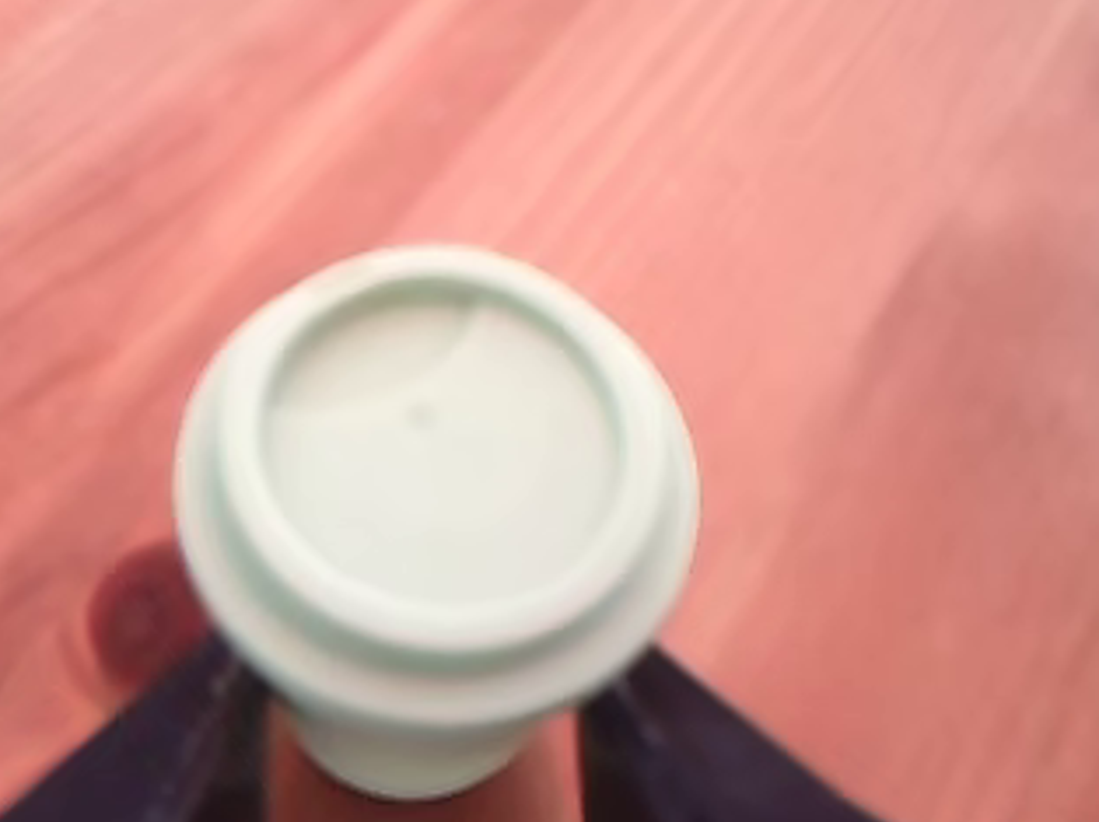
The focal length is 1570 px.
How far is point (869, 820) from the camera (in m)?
0.090
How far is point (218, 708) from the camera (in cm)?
10.8
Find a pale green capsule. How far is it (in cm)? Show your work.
Pixel: (435, 498)
Edge pixels: (281, 297), (584, 700)
Apparent span = sqrt((584 - 281)**2 + (700 - 297)**2) = 504 px
Physical span ~ 3.5 cm
Depth = focal length * physical span / apparent span = 1570 * 3.5 / 504 = 10.9 cm
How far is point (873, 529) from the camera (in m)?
0.157
